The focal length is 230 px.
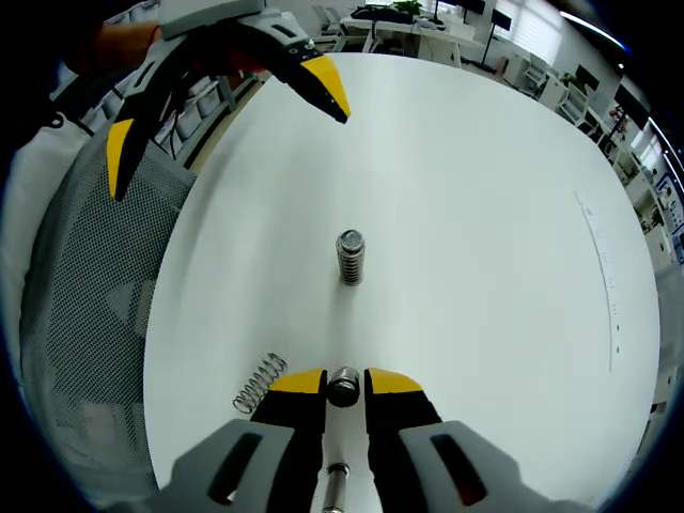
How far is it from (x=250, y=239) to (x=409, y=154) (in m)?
0.191

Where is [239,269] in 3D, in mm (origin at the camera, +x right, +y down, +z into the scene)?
(-90, 4, 177)

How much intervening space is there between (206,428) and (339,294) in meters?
0.166

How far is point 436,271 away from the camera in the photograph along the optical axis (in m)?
0.173

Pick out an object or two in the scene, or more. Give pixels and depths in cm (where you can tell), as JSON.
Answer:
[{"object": "spring", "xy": [260, 384], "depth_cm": 14.0}, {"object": "bare pin", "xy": [337, 475]}]

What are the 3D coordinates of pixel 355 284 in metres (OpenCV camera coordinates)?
(0.007, 0.015, 0.170)

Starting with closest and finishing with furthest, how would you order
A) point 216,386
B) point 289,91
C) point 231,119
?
point 216,386, point 289,91, point 231,119

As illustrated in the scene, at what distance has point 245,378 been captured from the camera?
0.143 metres

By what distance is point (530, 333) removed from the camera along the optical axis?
148 mm

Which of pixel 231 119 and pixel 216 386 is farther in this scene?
pixel 231 119

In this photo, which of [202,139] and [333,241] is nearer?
[333,241]

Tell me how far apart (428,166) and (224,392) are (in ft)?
0.953

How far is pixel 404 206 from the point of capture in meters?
0.197

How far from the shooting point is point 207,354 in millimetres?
149

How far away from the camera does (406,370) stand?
14.5cm

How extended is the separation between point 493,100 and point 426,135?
11.98 inches

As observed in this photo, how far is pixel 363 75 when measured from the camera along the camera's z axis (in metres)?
0.326

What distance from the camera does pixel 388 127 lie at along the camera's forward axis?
247 millimetres
